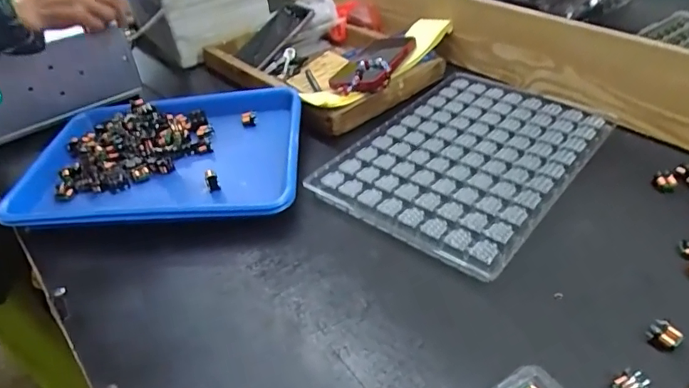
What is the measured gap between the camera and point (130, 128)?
2.173 feet

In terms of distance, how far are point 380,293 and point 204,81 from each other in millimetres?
622

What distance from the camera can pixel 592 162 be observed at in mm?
588

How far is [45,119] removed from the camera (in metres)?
0.739

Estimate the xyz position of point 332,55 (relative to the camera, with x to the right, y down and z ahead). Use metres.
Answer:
(-0.020, -0.231, 0.830)

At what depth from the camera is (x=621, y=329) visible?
1.394 ft

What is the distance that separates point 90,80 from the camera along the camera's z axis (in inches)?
29.52

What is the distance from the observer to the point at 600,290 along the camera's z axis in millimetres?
455

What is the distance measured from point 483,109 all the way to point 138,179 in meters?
0.465

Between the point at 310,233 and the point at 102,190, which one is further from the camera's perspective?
the point at 102,190

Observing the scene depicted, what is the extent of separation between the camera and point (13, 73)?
2.171 feet

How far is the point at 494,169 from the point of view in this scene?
0.583 metres

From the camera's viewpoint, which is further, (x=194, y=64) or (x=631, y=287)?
(x=194, y=64)

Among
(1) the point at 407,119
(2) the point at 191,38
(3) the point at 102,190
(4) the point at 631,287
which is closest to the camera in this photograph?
(4) the point at 631,287

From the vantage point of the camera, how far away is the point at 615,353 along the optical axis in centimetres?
40.9

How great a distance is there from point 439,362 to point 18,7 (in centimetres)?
64.7

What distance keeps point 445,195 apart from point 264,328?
24.4cm

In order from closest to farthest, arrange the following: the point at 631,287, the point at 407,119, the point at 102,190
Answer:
1. the point at 631,287
2. the point at 102,190
3. the point at 407,119

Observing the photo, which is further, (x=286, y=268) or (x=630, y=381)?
(x=286, y=268)

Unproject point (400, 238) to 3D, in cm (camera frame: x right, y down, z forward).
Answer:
(5.8, 4.7, 51.9)

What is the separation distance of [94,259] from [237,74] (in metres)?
0.434

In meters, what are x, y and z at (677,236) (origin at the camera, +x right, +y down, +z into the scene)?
(0.334, 0.043, 0.499)

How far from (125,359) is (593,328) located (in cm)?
40.5
